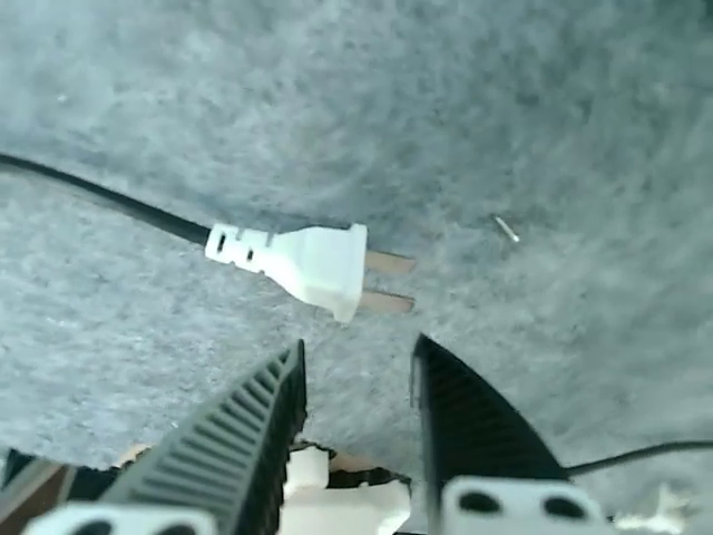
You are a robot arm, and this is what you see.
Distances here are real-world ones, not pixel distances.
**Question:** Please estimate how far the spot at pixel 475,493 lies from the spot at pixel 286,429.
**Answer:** 44 millimeters

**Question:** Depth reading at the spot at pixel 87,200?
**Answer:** 123 millimeters

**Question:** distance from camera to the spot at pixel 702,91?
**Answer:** 110 millimeters

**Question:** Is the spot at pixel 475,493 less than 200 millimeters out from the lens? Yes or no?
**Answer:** Yes

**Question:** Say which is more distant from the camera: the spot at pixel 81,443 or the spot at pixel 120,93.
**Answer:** The spot at pixel 81,443

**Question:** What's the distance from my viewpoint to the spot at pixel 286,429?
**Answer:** 104 millimeters

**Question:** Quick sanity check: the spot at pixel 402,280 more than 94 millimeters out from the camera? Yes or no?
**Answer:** Yes

